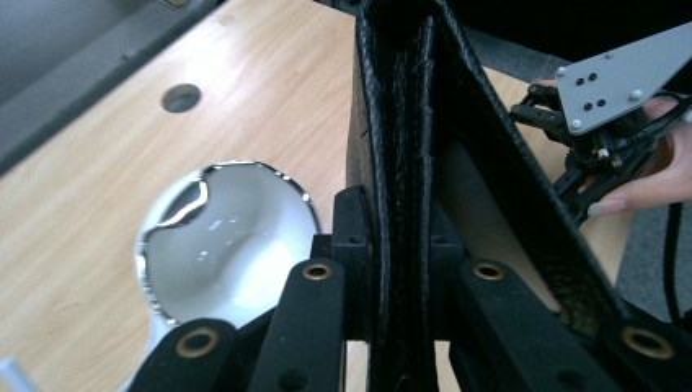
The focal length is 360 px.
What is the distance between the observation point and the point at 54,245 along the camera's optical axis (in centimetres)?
35.3

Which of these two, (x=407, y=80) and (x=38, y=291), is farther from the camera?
(x=38, y=291)

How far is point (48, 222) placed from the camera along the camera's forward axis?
0.365 m

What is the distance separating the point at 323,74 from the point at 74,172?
31.3 centimetres

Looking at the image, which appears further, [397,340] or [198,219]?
[198,219]

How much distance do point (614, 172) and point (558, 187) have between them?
0.123ft

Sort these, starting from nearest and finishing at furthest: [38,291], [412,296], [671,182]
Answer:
1. [412,296]
2. [671,182]
3. [38,291]

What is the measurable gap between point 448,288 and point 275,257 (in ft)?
0.863

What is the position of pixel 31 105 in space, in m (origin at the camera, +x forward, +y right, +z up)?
(1.246, -1.115, 0.322)

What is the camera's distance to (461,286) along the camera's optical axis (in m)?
0.070

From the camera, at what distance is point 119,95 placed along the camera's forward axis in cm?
44.6

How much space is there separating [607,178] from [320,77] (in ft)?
1.087

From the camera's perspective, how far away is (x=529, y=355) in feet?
0.169

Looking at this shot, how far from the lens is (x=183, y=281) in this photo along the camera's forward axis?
0.270m

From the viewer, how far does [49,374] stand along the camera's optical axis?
29.7 centimetres

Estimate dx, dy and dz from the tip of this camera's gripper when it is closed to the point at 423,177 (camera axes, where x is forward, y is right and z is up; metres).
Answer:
(-0.034, 0.008, 0.012)

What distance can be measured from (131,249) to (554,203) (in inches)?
14.85

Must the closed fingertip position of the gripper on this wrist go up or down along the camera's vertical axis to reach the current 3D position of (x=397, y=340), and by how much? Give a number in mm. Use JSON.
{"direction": "down", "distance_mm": 24}

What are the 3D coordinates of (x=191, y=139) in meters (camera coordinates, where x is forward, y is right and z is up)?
(0.411, -0.180, 0.066)

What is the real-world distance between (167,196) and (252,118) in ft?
0.660

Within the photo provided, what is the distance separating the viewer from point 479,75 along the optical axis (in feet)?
0.284

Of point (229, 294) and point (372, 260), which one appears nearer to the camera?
point (372, 260)

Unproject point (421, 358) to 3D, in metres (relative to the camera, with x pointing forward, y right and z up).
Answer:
(0.075, 0.016, -0.034)

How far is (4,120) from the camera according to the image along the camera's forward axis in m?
1.215

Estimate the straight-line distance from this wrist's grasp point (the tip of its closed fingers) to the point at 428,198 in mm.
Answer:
37

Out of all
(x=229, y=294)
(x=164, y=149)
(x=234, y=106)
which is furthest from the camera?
(x=234, y=106)

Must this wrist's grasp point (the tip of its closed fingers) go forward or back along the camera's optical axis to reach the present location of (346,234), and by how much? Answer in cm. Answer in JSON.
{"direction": "back", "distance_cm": 3.0}
